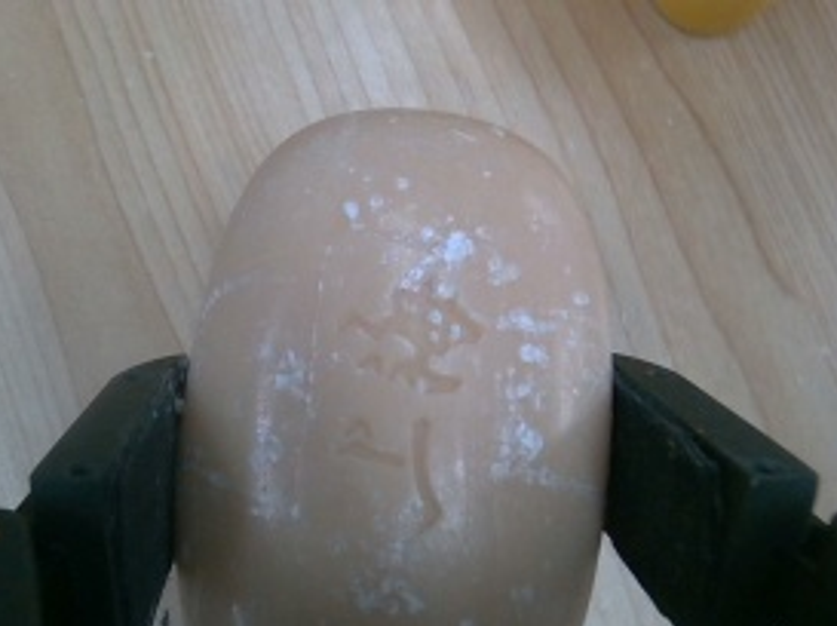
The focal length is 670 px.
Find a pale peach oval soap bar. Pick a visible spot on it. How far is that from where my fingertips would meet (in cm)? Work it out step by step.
Where the fingertips would meet: pixel (388, 406), depth ~ 11.2 cm
Pale peach oval soap bar: pixel (393, 437), depth ~ 7.3 cm
Forward = object depth - fingertip depth = 7.3 - 11.2 = -3.9 cm
Right of the fingertips ~ -0.3 cm
Down from the fingertips ~ 0.1 cm
Total distance = sqrt(forward**2 + right**2 + down**2) = sqrt((-3.9)**2 + (-0.3)**2 + 0.1**2) = 3.9 cm
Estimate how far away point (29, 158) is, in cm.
13.4
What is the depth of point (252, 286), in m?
0.079
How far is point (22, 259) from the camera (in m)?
0.132
